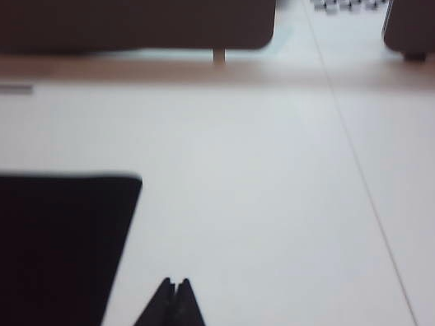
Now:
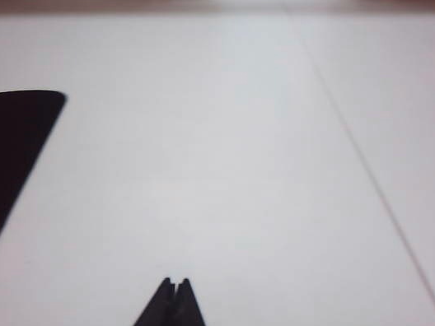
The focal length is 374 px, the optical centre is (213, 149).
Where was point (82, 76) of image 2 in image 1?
[151, 155]
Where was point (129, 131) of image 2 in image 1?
[191, 216]
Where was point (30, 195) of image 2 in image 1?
[116, 277]
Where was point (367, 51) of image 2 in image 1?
[403, 136]
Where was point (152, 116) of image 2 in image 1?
[210, 201]
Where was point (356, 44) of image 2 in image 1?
[393, 128]
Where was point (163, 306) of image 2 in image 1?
on the gripper
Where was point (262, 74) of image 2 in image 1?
[305, 159]
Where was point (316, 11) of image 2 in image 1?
[357, 86]
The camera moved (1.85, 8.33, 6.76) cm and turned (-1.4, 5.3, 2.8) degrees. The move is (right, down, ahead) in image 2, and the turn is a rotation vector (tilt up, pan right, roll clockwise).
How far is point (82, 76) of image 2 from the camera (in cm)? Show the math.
Same point in image 1: (151, 155)
Lens distortion: small
Without the rotation = (151, 155) rotated by (1.4, -5.3, -2.8) degrees = (115, 150)
Shift in y = 150 - 76 = 74 px
Pixels from centre = 150 - 149 = 1 px
Depth = (focal length · move down - pixels from centre · move ahead) / shift = (374 · 8.33 - 1 · 6.76) / 74 = (3115.42 - 6.76) / 74 = 3108.66 / 74 = 42.0 cm
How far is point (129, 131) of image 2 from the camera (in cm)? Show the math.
Same point in image 1: (191, 216)
Lens distortion: small
Without the rotation = (191, 216) rotated by (1.4, -5.3, -2.8) degrees = (159, 209)
Shift in y = 209 - 131 = 78 px
Pixels from centre = 209 - 149 = 60 px
Depth = (focal length · move down - pixels from centre · move ahead) / shift = (374 · 8.33 - 60 · 6.76) / 78 = (3115.42 - 405.6) / 78 = 2709.82 / 78 = 34.7 cm
